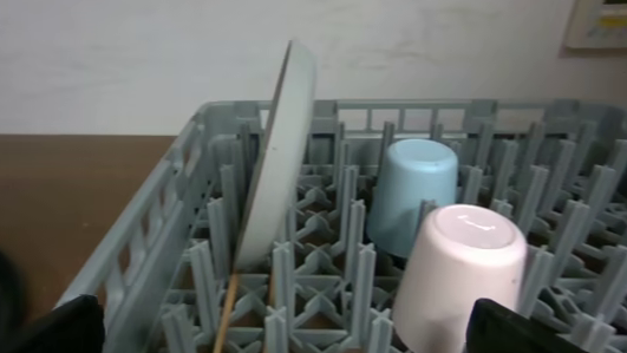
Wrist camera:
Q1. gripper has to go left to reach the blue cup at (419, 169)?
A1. nope

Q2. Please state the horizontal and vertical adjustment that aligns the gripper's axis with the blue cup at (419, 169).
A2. 0.104 m right, 0.047 m down

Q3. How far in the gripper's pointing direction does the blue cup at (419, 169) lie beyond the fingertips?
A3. 0.201 m

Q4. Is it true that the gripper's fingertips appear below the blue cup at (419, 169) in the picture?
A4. yep

